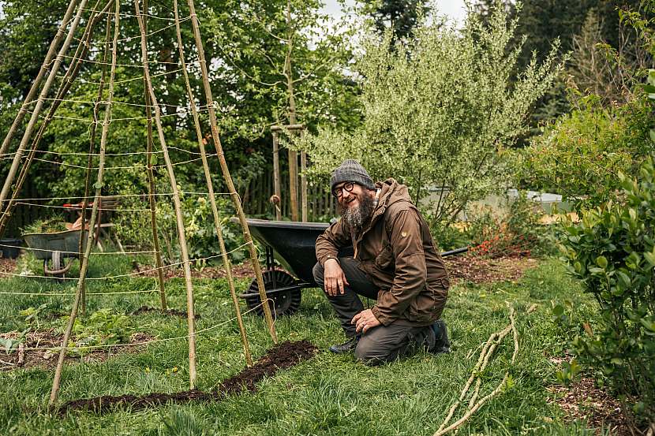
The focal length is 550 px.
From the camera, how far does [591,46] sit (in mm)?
16672

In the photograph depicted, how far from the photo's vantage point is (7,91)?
11039 millimetres

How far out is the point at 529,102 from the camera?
23.8 ft

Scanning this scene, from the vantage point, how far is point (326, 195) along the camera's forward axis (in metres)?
9.72

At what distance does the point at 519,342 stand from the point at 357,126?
23.1ft

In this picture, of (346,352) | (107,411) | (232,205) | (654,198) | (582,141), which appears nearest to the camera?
(654,198)

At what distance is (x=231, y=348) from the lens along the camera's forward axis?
3.81 meters

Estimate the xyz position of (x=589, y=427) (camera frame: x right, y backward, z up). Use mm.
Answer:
(1200, -2525, -960)

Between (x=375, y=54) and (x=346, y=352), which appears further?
(x=375, y=54)

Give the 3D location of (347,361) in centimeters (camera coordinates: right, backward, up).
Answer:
(13, -350, -91)

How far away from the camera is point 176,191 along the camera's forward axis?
3.19 metres

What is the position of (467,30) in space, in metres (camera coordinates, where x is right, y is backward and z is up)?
(1.87, -7.38, 2.51)

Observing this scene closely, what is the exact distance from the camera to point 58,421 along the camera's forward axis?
2.63 metres

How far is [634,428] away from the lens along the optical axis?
234cm

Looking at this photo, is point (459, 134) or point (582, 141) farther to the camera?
point (459, 134)

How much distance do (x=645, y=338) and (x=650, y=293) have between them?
7.3 inches

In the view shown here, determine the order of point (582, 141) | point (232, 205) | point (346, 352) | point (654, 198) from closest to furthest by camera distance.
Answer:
point (654, 198)
point (346, 352)
point (582, 141)
point (232, 205)

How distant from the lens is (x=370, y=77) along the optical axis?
24.2 ft

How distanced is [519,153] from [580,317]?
13.2 feet

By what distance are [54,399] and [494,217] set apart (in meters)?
7.37

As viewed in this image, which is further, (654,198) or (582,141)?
(582,141)

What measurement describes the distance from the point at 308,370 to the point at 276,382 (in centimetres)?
25

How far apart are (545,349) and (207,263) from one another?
507 cm
